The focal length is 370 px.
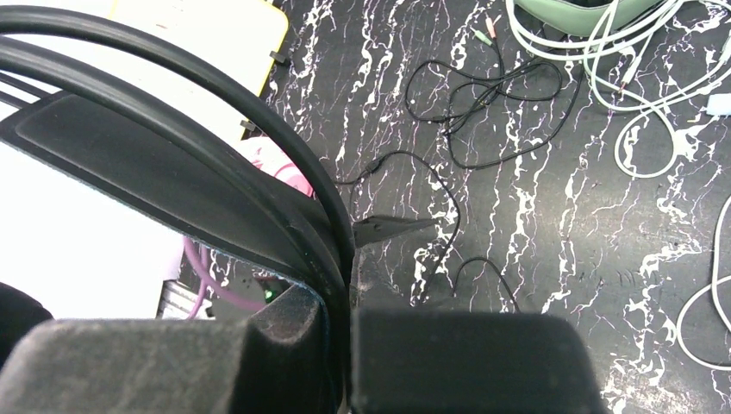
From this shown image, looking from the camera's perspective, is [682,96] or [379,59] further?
[379,59]

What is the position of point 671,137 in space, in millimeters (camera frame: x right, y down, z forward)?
(363, -87, 440)

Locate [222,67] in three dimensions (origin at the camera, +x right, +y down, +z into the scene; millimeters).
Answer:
(-279, -279, 725)

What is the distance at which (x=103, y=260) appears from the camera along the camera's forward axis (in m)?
0.745

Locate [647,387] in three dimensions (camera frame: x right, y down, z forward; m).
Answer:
(0.325, 0.204, 0.426)

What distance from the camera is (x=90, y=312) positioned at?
2.456 ft

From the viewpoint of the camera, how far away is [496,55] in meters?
0.553

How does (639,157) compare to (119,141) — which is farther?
(639,157)

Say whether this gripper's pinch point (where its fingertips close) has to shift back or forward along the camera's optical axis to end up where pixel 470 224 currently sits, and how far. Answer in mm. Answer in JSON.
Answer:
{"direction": "forward", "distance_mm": 398}

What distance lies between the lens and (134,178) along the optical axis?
0.086m

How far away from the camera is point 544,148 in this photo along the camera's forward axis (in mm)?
508

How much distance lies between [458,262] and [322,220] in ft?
1.517

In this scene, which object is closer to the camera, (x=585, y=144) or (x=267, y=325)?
(x=267, y=325)

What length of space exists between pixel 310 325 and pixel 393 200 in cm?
54.4

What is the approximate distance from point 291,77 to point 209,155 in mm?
728

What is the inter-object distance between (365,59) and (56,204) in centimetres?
60.9

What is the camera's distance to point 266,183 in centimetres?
8.9

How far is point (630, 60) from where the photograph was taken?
0.468 m

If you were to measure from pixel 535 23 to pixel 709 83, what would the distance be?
8.66 inches

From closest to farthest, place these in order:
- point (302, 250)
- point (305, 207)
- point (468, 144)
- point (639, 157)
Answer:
point (302, 250)
point (305, 207)
point (639, 157)
point (468, 144)

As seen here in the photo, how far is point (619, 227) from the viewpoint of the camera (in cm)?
45.6

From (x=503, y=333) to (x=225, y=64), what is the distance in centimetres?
80.5

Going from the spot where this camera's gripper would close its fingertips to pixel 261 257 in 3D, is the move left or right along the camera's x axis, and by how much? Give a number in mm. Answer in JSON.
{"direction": "left", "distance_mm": 19}

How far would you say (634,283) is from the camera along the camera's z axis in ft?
1.451

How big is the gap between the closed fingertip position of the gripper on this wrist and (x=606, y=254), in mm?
437

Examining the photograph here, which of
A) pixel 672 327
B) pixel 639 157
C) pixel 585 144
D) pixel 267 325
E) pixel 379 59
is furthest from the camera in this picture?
pixel 379 59

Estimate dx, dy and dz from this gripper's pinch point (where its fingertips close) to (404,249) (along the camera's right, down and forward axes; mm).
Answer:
(69, 44, 444)
